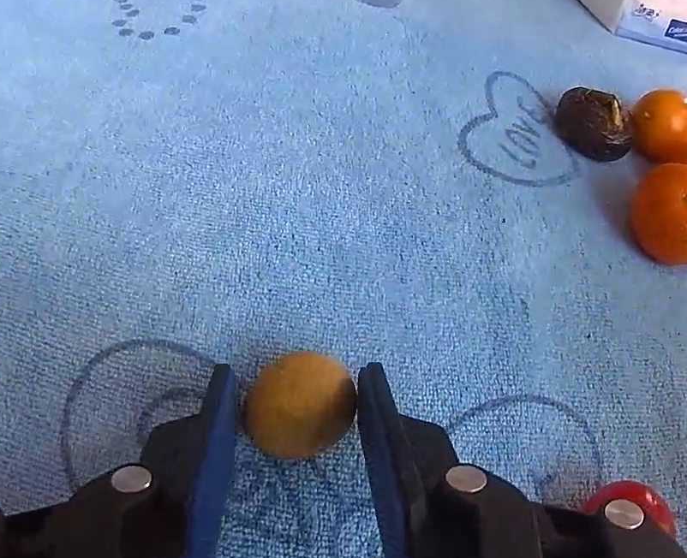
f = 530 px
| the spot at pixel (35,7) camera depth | 20.5cm |
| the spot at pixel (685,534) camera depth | 12.2cm |
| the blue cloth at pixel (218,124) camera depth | 19.1cm |
